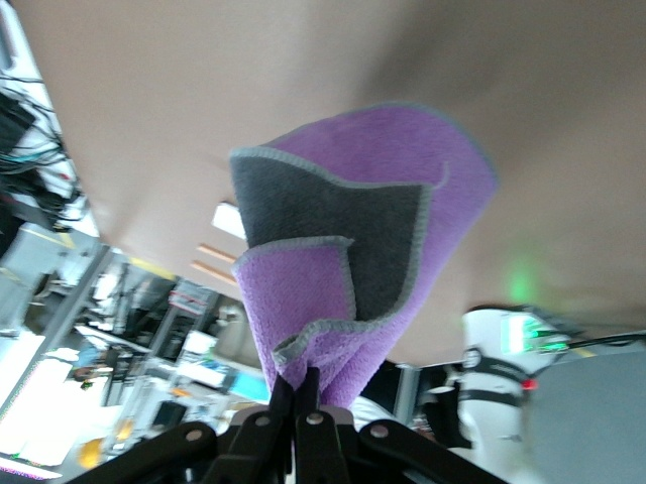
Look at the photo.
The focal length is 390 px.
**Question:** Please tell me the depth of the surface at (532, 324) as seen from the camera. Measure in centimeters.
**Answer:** About 78.3 cm from the camera.

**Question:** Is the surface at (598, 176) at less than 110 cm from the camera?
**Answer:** Yes

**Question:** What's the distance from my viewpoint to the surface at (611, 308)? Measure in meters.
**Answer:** I'd estimate 0.699 m.

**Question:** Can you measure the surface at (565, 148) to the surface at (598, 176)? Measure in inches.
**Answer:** About 2.5 in.

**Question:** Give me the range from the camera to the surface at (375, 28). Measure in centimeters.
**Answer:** The surface at (375, 28) sits about 39.5 cm away.

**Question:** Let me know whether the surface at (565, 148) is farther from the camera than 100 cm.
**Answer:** No

